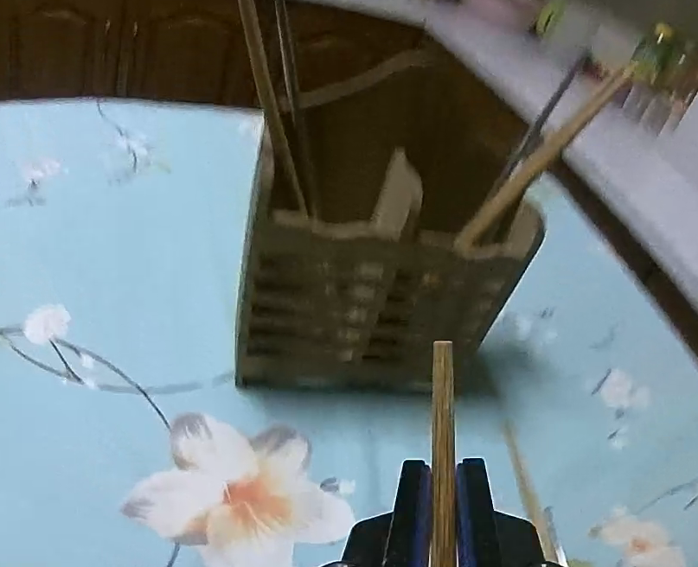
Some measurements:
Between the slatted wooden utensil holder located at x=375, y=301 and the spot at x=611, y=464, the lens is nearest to the slatted wooden utensil holder located at x=375, y=301.
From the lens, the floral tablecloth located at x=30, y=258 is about 0.334 m away.
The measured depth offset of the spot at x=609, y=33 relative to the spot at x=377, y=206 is 0.998 m.
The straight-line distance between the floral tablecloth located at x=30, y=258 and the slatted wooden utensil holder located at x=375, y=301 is 0.252 m.
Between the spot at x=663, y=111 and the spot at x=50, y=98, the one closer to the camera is the spot at x=663, y=111.
